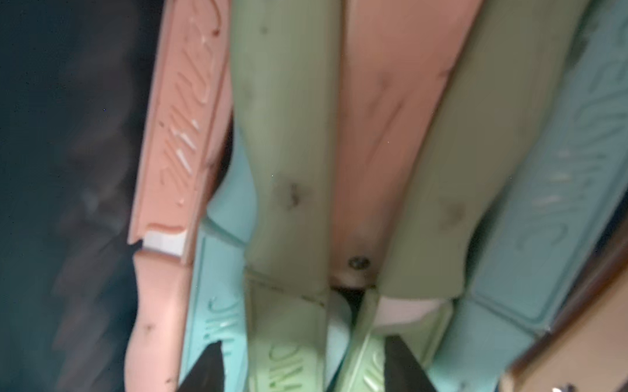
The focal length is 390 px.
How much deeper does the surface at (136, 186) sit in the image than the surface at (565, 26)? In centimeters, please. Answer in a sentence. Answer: From the camera, the surface at (136, 186) is more distant than the surface at (565, 26) by 4.1 cm.
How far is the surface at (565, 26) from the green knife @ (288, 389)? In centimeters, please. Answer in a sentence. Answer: The vector from the surface at (565, 26) to the green knife @ (288, 389) has a length of 9.6 cm.
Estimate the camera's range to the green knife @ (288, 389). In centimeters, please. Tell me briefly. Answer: The depth of the green knife @ (288, 389) is 10.5 cm.
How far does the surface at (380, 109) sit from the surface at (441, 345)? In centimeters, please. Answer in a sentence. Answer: The real-world distance between the surface at (441, 345) and the surface at (380, 109) is approximately 6.0 cm.
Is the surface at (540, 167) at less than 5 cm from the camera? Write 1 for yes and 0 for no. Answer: 0
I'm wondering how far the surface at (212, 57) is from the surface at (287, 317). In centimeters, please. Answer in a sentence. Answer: The distance from the surface at (287, 317) to the surface at (212, 57) is 5.6 cm.
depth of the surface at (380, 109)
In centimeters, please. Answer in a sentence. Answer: The camera sees the surface at (380, 109) at a depth of 7.2 cm.
